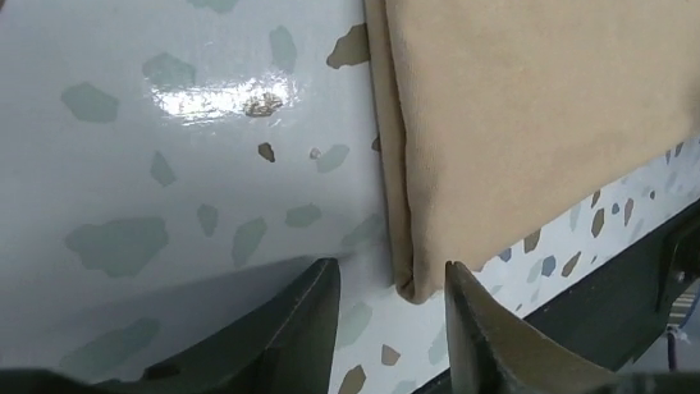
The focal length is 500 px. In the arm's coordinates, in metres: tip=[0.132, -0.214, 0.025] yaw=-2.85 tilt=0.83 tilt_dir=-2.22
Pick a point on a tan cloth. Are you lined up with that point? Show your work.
Tan cloth: pixel (561, 10)
Spot straight below the gripper: (354, 246)
Error right in the image ≈ 0.094 m
Error up in the image ≈ 0.070 m
Image right, in the arm's axes = (cos(yaw), sin(yaw)) = (cos(-2.85), sin(-2.85)) = (-0.958, -0.287)
Image up, in the arm's axes = (-sin(yaw), cos(yaw)) = (0.287, -0.958)
Move = error right * image right + error up * image up = 0.094 * (-0.958, -0.287) + 0.070 * (0.287, -0.958) = (-0.070, -0.094) m
New position = tip + move = (0.132, -0.214) + (-0.070, -0.094) = (0.062, -0.308) m
Length of the move = sqrt((-0.070)^2 + (-0.094)^2) = 0.117 m
Lined up (within 0.02 m)? 0.117 >= 0.02, so no
